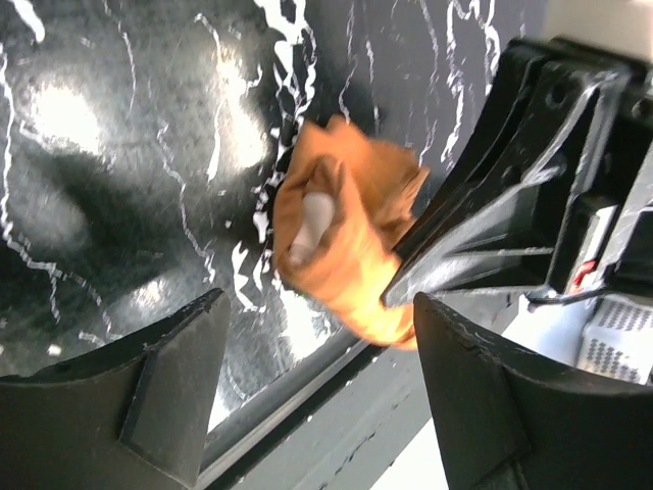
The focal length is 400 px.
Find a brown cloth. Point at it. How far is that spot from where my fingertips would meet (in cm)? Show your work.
Where the fingertips would meet: at (322, 300), depth ≈ 14.9 cm
Brown cloth: at (372, 178), depth ≈ 20.1 cm
Forward = object depth - fingertip depth = 20.1 - 14.9 = 5.2 cm
Right of the fingertips ≈ 2.5 cm
Down from the fingertips ≈ -5.5 cm
Total distance = √(forward² + right² + down²) = √(5.2² + 2.5² + (-5.5)²) = 8.0 cm
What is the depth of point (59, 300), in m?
0.136
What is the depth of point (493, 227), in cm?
17.8
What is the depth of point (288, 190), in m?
0.180
